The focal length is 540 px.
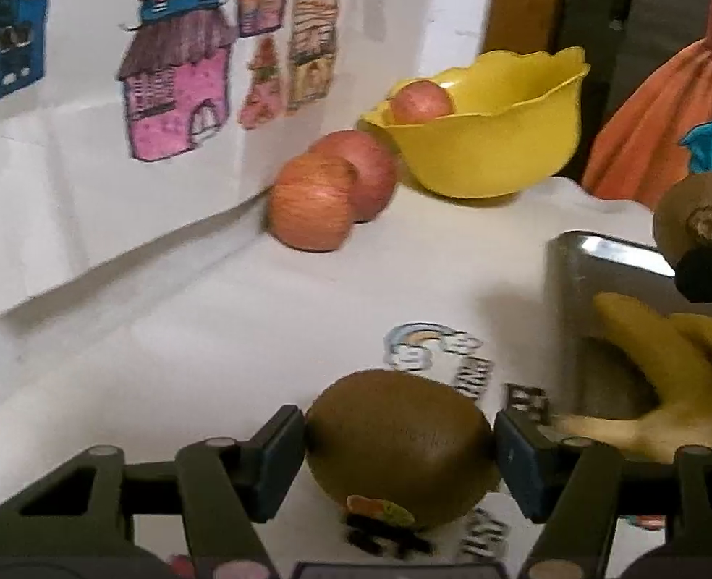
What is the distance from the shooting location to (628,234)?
1.609 ft

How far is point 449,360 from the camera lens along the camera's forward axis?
27.0 centimetres

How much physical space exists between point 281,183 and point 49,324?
0.17 meters

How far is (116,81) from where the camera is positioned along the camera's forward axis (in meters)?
0.21

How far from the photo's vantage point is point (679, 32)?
0.69 meters

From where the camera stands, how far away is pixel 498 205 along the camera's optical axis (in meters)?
0.50

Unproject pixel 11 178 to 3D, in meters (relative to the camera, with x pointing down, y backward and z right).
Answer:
(-0.041, -0.169, -0.131)

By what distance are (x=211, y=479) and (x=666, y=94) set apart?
926mm

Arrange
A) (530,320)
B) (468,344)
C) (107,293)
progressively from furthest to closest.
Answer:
(530,320), (468,344), (107,293)

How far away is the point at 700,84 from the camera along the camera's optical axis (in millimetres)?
726

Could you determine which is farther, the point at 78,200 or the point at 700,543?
the point at 78,200

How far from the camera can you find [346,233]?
34.9 cm

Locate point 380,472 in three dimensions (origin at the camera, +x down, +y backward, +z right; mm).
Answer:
(48, -136, 6)

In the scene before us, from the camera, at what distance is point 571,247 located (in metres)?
0.42

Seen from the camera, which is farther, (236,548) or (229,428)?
(229,428)

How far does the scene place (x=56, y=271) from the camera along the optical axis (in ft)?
0.64

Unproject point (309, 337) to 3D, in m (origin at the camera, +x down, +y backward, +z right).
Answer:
(0.024, -0.270, -0.024)

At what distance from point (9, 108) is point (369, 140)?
0.27 m

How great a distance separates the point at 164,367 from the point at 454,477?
0.15 metres

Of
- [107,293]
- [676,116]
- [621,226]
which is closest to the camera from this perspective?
[107,293]

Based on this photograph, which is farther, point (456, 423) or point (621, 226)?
point (621, 226)
